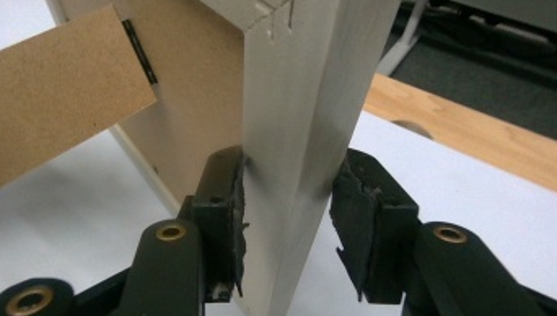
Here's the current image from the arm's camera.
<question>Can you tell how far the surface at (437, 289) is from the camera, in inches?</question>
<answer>2.4 inches</answer>
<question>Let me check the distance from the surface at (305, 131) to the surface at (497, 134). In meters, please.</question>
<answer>0.369 meters</answer>
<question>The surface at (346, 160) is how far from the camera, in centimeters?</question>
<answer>9.8 centimeters</answer>
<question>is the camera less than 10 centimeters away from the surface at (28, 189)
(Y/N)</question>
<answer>N</answer>
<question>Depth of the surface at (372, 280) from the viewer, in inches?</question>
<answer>3.2 inches</answer>
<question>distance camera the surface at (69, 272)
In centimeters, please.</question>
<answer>20.9 centimeters</answer>
